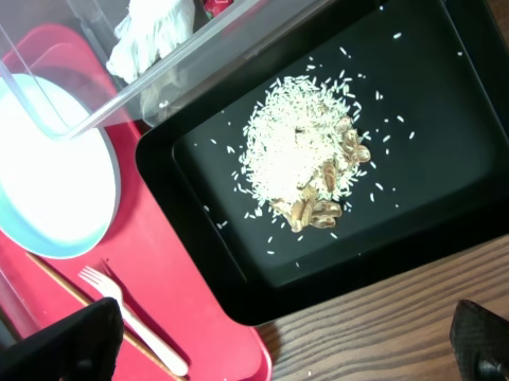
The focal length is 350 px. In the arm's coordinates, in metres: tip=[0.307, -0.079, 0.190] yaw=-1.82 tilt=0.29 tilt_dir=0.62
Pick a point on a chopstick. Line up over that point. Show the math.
Chopstick: pixel (42, 265)
Spot straight below the gripper: (340, 177)
Gap right in the image ≈ -0.334 m
Gap up in the image ≈ -0.123 m
Image right, in the arm's axes = (cos(yaw), sin(yaw)) = (cos(-1.82), sin(-1.82)) = (-0.247, -0.969)
Image up, in the arm's axes = (-sin(yaw), cos(yaw)) = (0.969, -0.247)
Move = gap right × image right + gap up × image up = -0.334 × (-0.247, -0.969) + (-0.123) × (0.969, -0.247) = (-0.037, 0.354) m
Target = tip + move = (0.307, -0.079) + (-0.037, 0.354) = (0.270, 0.275) m
Distance to move = √((-0.037)² + 0.354²) = 0.356 m
Lined up already (within 0.02 m)? 0.356 ≥ 0.02, so no
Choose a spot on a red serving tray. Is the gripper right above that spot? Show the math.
Red serving tray: pixel (139, 250)
Spot straight below the gripper: (340, 177)
Gap right in the image ≈ -0.203 m
Gap up in the image ≈ -0.090 m
Image right, in the arm's axes = (cos(yaw), sin(yaw)) = (cos(-1.82), sin(-1.82)) = (-0.247, -0.969)
Image up, in the arm's axes = (-sin(yaw), cos(yaw)) = (0.969, -0.247)
Move = gap right × image right + gap up × image up = -0.203 × (-0.247, -0.969) + (-0.090) × (0.969, -0.247) = (-0.037, 0.219) m
Target = tip + move = (0.307, -0.079) + (-0.037, 0.219) = (0.270, 0.140) m
Distance to move = √((-0.037)² + 0.219²) = 0.222 m
Lined up (within 0.02 m)? 0.222 ≥ 0.02, so no
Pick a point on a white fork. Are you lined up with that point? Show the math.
White fork: pixel (94, 278)
Spot straight below the gripper: (340, 177)
Gap right in the image ≈ -0.260 m
Gap up in the image ≈ -0.129 m
Image right, in the arm's axes = (cos(yaw), sin(yaw)) = (cos(-1.82), sin(-1.82)) = (-0.247, -0.969)
Image up, in the arm's axes = (-sin(yaw), cos(yaw)) = (0.969, -0.247)
Move = gap right × image right + gap up × image up = -0.260 × (-0.247, -0.969) + (-0.129) × (0.969, -0.247) = (-0.061, 0.284) m
Target = tip + move = (0.307, -0.079) + (-0.061, 0.284) = (0.246, 0.205) m
Distance to move = √((-0.061)² + 0.284²) = 0.290 m
Lined up (within 0.02 m)? 0.290 ≥ 0.02, so no
